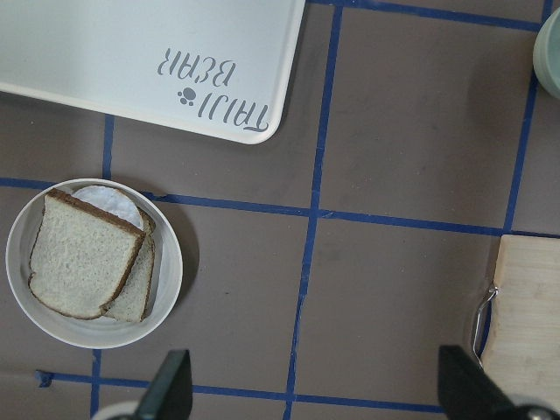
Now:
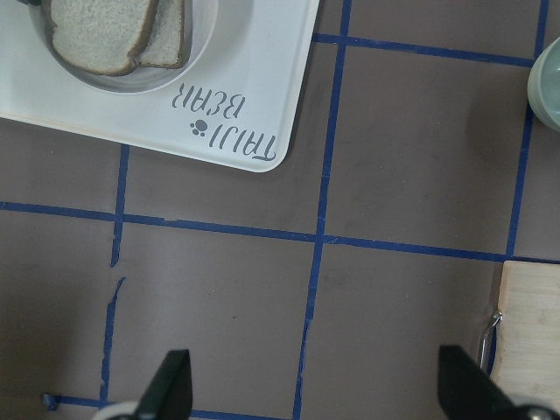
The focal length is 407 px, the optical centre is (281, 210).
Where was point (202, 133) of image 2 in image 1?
[190, 102]
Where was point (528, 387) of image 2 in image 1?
[521, 360]
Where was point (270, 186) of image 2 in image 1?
[263, 159]
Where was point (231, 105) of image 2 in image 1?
[221, 72]
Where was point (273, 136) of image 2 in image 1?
[265, 106]
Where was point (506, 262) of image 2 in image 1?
[503, 237]
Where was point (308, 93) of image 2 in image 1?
[302, 59]
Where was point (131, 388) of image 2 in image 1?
[124, 364]
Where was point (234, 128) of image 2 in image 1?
[225, 96]
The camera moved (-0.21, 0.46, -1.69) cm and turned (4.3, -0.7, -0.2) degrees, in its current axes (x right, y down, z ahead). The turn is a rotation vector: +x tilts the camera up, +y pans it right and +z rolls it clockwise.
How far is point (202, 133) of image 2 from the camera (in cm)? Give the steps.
Same point in image 1: (190, 102)
Lens distortion: small
Corrected for the turn = (190, 102) rotated by (-4.3, 0.7, 0.2) degrees = (197, 134)
Disparity in x = 197 - 202 = -5 px, too small to triangulate
Depth ≈ 48.5 cm
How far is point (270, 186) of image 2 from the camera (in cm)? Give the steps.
Same point in image 1: (263, 159)
Lens distortion: small
Corrected for the turn = (263, 159) rotated by (-4.3, 0.7, 0.2) degrees = (268, 190)
Disparity in y = 190 - 186 = 4 px, too small to triangulate
Depth ≈ 49.3 cm
